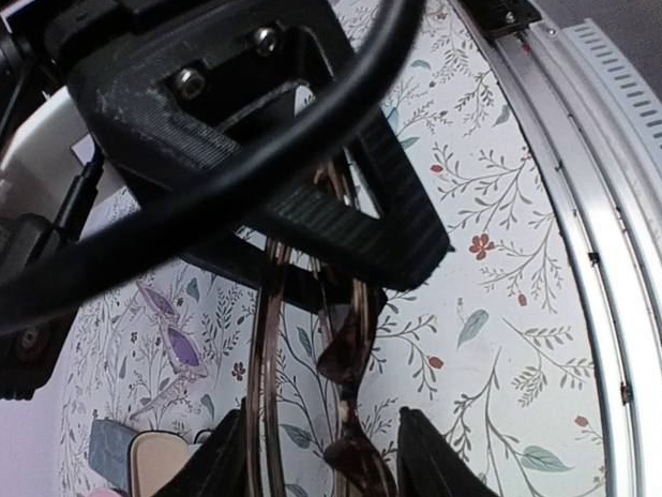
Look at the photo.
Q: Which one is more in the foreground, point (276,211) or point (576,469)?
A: That would be point (276,211).
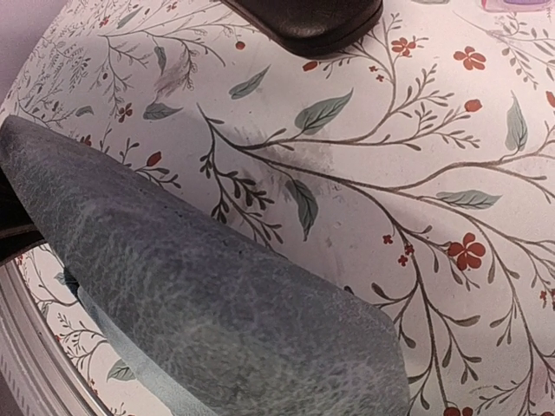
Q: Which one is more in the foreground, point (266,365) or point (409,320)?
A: That would be point (266,365).
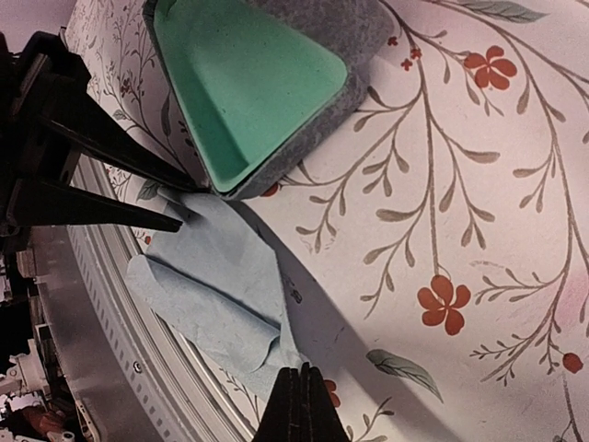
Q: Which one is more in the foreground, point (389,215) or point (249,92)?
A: That would be point (389,215).
